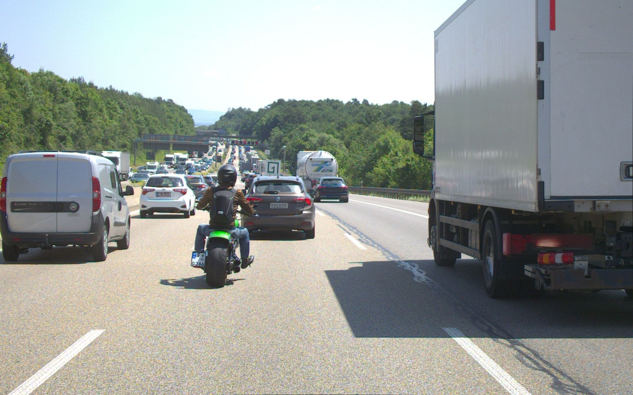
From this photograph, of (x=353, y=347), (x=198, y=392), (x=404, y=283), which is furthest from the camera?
(x=404, y=283)

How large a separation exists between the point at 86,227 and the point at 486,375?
11.0 meters

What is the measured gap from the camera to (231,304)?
13282 millimetres

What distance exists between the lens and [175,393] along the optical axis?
795 centimetres

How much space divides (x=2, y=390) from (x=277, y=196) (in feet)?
57.8

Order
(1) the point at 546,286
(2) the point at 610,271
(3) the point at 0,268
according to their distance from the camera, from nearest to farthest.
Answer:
(2) the point at 610,271 → (1) the point at 546,286 → (3) the point at 0,268

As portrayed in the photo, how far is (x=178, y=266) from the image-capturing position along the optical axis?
1877 cm

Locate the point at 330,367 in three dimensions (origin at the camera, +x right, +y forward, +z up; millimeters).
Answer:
(129, 9083, -1391)

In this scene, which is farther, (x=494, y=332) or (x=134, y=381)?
(x=494, y=332)

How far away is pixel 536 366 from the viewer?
30.3 ft

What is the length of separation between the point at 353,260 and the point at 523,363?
423 inches

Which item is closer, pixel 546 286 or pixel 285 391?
pixel 285 391

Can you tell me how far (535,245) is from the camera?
12681 mm

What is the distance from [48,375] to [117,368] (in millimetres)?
577

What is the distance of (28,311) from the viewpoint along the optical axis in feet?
41.3

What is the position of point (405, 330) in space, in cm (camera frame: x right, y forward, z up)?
(91, 1136, -137)

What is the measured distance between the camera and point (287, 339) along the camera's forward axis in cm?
1062

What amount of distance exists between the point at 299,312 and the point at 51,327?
286 centimetres

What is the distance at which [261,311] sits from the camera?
12.7m

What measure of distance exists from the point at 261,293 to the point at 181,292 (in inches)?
40.5

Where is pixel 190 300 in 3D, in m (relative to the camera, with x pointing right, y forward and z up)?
(-1.51, 13.76, -1.30)

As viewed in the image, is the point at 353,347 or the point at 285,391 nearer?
the point at 285,391

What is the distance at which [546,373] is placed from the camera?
8943mm
